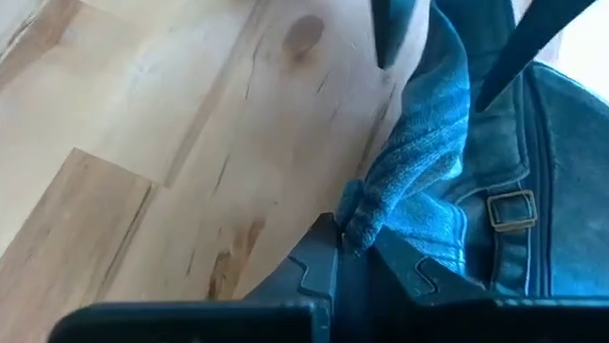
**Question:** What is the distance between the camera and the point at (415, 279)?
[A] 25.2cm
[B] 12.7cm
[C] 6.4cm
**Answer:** [C]

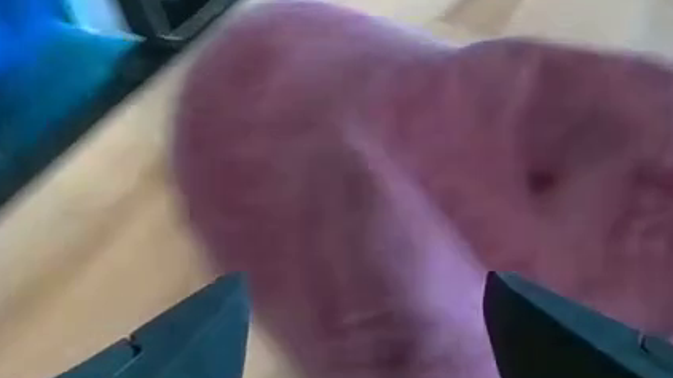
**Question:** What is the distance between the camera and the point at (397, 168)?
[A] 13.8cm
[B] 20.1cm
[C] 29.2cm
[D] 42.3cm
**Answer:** [B]

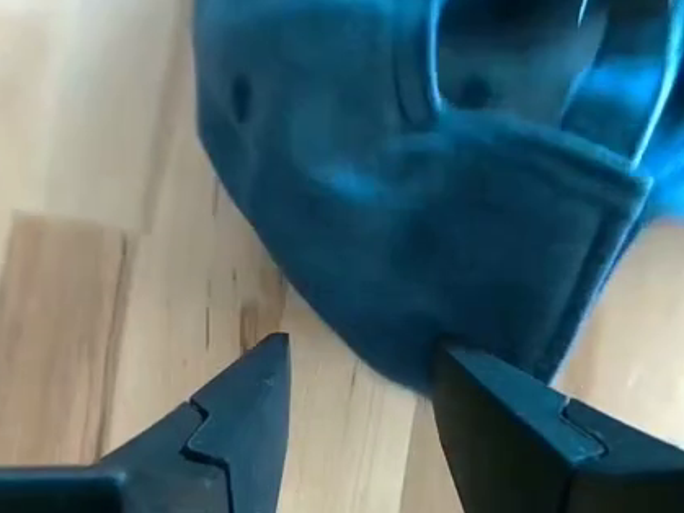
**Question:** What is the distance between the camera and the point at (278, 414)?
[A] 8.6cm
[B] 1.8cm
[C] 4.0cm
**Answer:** [A]

